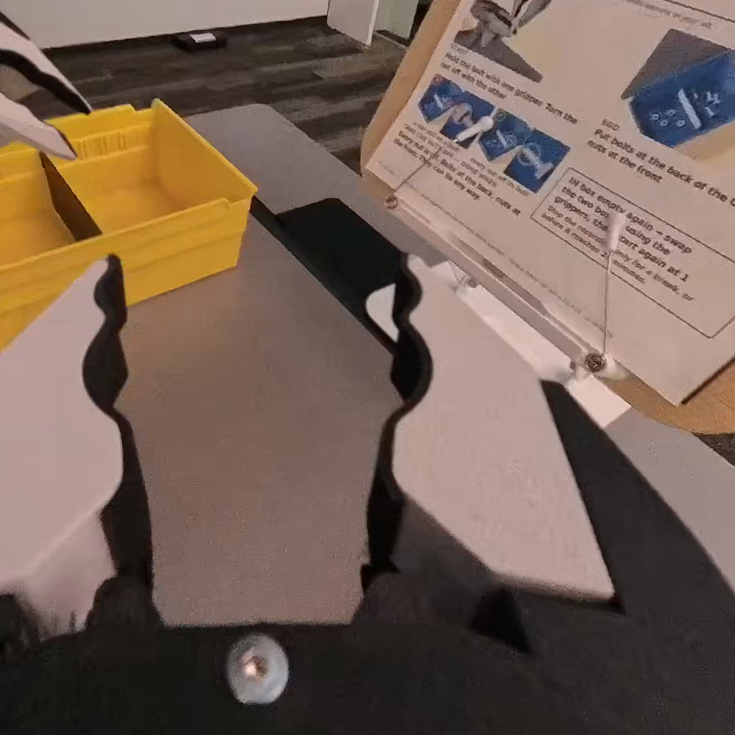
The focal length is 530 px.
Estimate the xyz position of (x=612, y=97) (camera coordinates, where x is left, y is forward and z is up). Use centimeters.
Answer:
(-14.6, 34.4, 17.4)

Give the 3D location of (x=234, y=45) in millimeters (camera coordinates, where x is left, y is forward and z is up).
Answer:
(780, 2753, 1903)

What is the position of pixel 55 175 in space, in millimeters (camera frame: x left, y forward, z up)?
(320, 467, 201)

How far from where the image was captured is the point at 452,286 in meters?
0.598

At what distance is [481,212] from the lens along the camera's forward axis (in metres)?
0.404

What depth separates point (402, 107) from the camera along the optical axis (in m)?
0.433

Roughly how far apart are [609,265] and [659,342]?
0.053 m

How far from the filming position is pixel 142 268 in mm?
448

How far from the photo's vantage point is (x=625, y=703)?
6.2cm

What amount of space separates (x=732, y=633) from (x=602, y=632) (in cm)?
1.4

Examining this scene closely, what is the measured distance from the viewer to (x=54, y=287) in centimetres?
39.1

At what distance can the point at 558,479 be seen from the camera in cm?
8.2

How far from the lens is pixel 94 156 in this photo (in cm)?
52.5

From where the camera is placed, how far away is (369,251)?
0.611m
